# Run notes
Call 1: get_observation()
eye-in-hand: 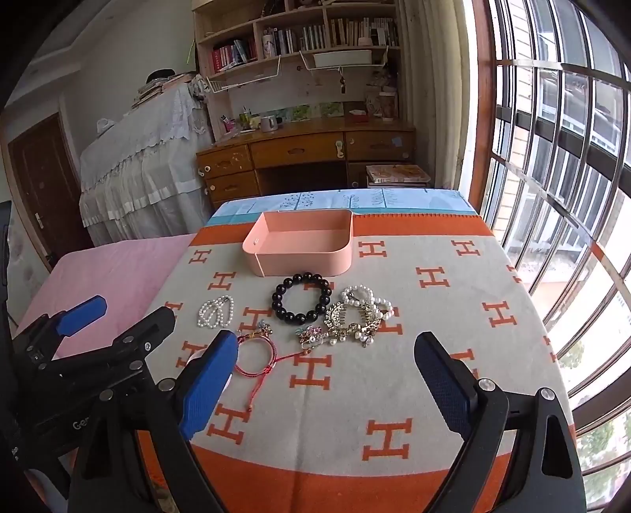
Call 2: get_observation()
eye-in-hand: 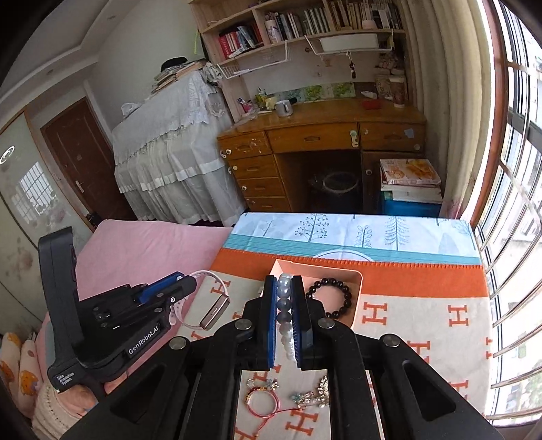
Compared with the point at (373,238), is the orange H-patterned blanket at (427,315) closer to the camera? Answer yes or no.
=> Yes.
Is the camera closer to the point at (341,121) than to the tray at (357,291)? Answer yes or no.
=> No.
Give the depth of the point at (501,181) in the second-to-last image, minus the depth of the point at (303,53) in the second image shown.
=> -44.1cm.
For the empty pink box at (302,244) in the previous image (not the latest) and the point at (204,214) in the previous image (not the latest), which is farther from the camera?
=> The point at (204,214) in the previous image (not the latest).
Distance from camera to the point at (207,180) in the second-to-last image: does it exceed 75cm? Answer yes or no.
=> Yes.
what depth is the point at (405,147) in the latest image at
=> 86.8cm.
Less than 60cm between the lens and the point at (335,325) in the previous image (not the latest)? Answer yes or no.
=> Yes.
